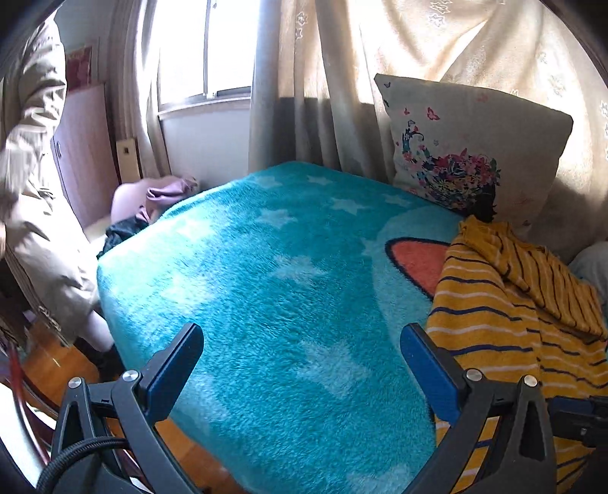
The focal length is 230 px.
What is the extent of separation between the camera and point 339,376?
15.6cm

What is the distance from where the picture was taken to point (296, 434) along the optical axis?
0.120 metres

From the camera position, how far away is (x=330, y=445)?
0.372ft

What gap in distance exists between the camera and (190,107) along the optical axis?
2.344 feet

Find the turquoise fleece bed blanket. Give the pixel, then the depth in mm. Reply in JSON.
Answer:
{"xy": [266, 285], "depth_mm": 226}

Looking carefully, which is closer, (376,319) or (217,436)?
(217,436)

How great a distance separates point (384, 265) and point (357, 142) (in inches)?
12.90

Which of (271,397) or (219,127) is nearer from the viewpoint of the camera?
(271,397)

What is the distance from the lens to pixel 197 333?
0.098 meters

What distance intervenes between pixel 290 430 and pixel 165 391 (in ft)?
0.316

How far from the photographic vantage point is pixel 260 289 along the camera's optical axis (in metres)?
0.222

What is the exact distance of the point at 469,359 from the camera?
141mm

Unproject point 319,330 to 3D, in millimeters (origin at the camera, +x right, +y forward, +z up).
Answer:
(15, 188, -63)

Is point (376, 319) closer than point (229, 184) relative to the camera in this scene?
Yes

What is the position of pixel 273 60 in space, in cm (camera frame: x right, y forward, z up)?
(-6.7, 41.0, 46.4)

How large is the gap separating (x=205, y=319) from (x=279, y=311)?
2.63 inches

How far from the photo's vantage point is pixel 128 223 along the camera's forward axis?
2.522ft

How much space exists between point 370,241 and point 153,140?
1.153m
